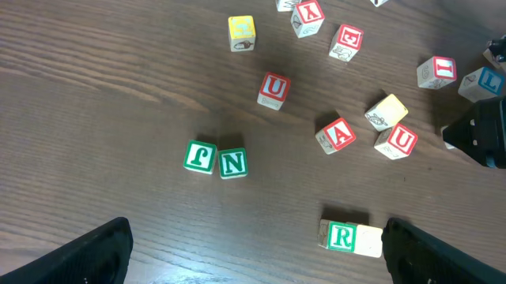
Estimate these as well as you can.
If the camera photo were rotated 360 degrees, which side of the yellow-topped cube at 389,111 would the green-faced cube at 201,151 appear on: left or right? left
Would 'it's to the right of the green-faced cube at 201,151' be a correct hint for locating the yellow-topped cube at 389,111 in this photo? yes
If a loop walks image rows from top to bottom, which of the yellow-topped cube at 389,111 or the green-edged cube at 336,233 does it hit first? the yellow-topped cube
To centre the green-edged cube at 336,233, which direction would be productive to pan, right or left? right
